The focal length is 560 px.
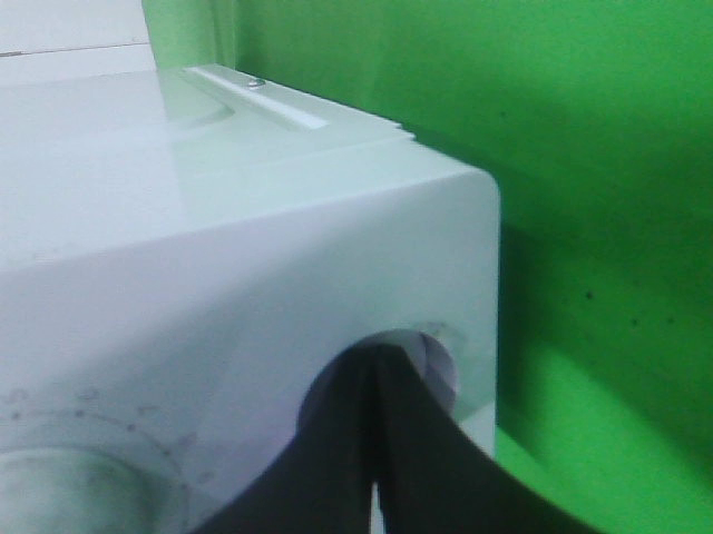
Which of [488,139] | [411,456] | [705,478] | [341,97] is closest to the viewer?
[411,456]

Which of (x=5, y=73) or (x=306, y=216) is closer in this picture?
(x=306, y=216)

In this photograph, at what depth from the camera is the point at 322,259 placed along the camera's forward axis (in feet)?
0.321

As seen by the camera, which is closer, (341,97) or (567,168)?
(567,168)

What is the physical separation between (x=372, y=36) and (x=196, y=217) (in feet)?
0.355

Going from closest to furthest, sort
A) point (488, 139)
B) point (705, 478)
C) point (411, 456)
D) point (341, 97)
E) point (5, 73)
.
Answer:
point (411, 456) → point (705, 478) → point (488, 139) → point (341, 97) → point (5, 73)

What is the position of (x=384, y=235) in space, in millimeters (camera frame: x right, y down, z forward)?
(5, -2, 102)

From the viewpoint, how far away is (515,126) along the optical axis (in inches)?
4.77

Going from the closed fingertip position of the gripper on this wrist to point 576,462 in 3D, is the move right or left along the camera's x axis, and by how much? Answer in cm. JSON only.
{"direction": "right", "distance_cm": 4.9}

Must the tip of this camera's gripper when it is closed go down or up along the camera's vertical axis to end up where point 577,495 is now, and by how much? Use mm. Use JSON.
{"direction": "down", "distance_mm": 26}

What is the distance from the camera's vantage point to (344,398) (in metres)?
0.094

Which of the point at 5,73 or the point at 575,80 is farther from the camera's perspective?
the point at 5,73

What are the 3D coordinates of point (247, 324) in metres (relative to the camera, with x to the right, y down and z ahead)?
(-0.019, 0.013, 0.095)

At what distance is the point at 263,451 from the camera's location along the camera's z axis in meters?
0.103

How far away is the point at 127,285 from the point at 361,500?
46mm

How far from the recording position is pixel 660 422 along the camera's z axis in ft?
0.340

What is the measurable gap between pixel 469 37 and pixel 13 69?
0.678 meters

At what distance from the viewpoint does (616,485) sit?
0.384 ft

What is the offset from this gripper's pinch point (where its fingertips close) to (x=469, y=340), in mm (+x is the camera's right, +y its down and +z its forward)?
(24, -11, -2)

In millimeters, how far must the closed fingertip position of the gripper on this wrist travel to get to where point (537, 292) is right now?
46

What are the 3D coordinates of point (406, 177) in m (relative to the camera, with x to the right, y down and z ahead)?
(0.009, -0.013, 0.106)

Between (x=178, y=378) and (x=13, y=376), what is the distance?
2.3 cm

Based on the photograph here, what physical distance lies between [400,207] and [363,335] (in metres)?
0.025

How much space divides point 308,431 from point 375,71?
12.5cm

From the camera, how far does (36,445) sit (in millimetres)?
84

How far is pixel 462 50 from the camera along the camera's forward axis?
0.432 ft

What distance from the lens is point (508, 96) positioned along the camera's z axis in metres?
0.121
